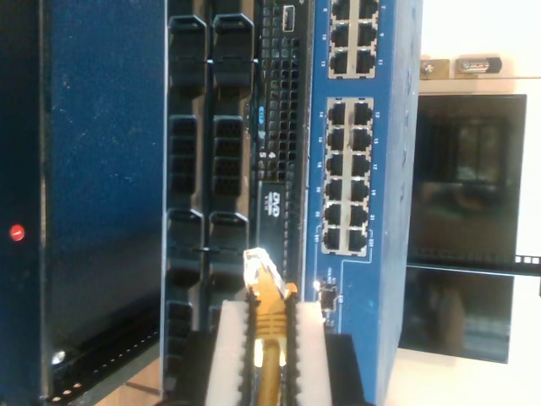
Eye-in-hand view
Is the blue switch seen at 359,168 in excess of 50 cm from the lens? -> Nope
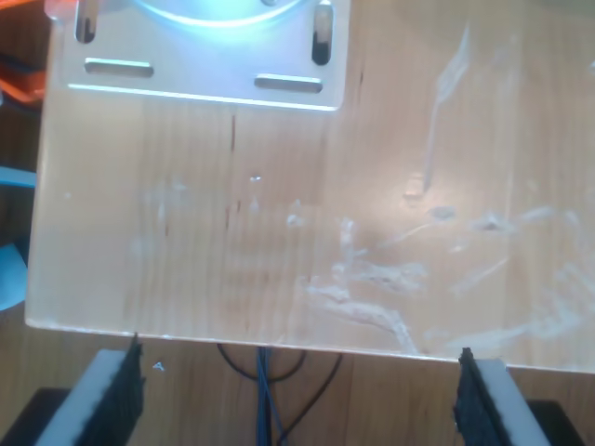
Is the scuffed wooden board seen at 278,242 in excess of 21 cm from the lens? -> Yep
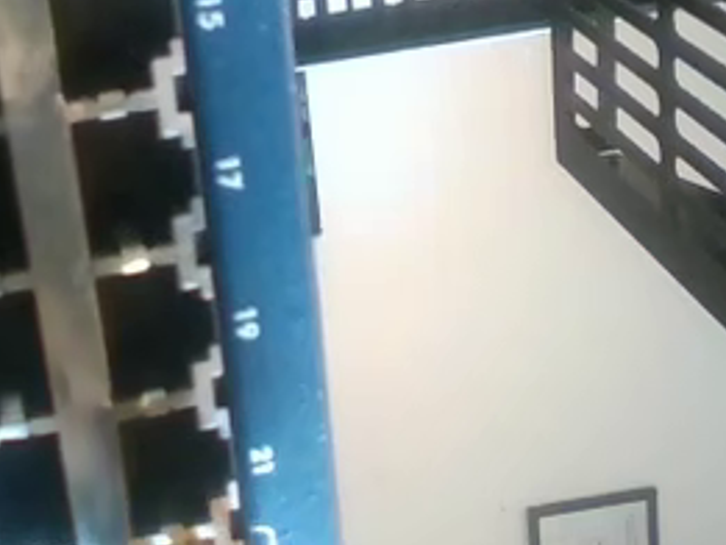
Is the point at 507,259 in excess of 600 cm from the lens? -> Nope
